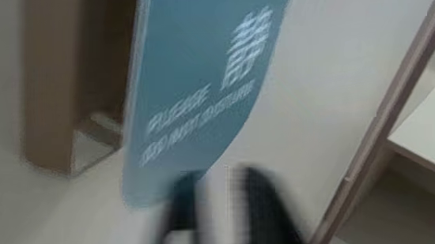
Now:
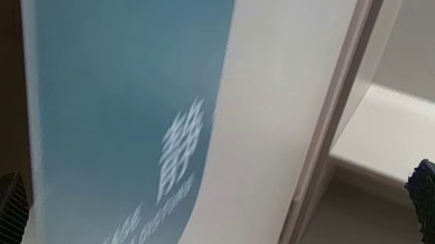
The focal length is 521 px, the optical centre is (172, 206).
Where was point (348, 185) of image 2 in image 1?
[403, 178]
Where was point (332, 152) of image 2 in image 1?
[391, 138]
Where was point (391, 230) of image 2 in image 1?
out of view
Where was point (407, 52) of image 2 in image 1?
out of view
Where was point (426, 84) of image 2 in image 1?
out of view
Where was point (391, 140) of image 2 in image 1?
out of view
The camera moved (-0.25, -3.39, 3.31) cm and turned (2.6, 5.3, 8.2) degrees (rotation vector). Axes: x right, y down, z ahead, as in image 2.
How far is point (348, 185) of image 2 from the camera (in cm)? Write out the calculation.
Same point in image 1: (403, 178)
Lens distortion: small
Corrected for the turn = (403, 178) rotated by (-2.6, -5.3, -8.2) degrees = (343, 174)
Parallax in y = 174 − 185 = -11 px
Pixels from centre = 174 − 206 = -32 px
Depth = (focal length × move down − pixels from centre × move ahead) / parallax = (521 × (-3.39) − (-32) × 3.31) / (-11) = (-1766.19 − (-105.92)) / (-11) = -1660.27 / (-11) = 150.9 cm
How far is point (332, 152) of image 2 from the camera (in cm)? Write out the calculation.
Same point in image 1: (391, 138)
Lens distortion: small
Corrected for the turn = (391, 138) rotated by (-2.6, -5.3, -8.2) degrees = (326, 138)
Parallax in y = 138 − 152 = -14 px
Pixels from centre = 138 − 206 = -68 px
Depth = (focal length × move down − pixels from centre × move ahead) / parallax = (521 × (-3.39) − (-68) × 3.31) / (-14) = (-1766.19 − (-225.08)) / (-14) = -1541.11 / (-14) = 110.1 cm
